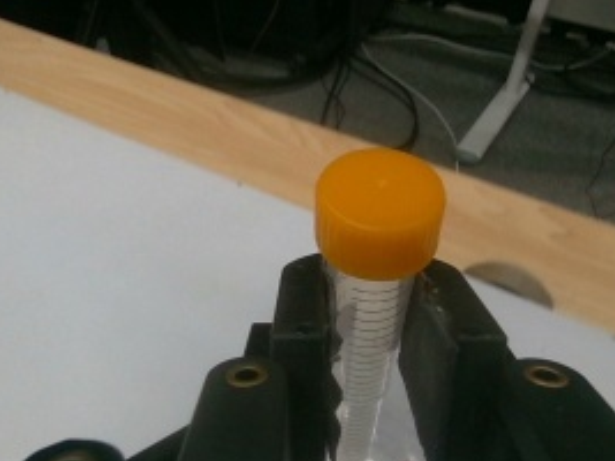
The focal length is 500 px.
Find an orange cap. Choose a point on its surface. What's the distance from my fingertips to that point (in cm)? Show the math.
Where the fingertips would meet: at (356, 300), depth: about 11.2 cm
Orange cap: at (381, 197), depth: about 6.5 cm
Forward = object depth - fingertip depth = 6.5 - 11.2 = -4.7 cm
Right of the fingertips: about -0.1 cm
Down from the fingertips: about -1.6 cm
Distance = sqrt(forward^2 + right^2 + down^2) = sqrt((-4.7)^2 + (-0.1)^2 + (-1.6)^2) = 5.0 cm
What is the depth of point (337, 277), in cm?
7.5
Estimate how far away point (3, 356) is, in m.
0.209
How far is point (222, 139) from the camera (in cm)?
34.4
